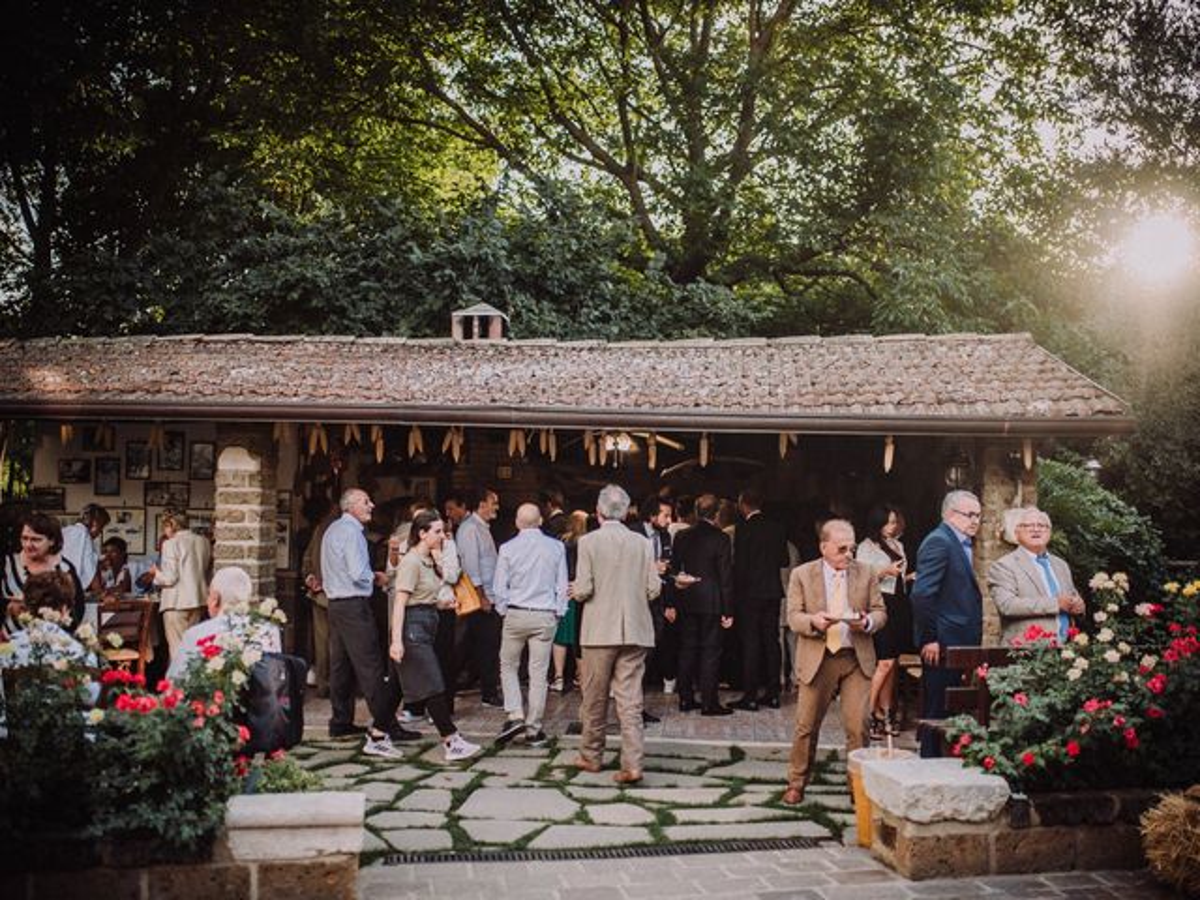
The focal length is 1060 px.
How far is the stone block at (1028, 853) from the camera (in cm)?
504.3
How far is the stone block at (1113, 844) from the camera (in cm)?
508.6
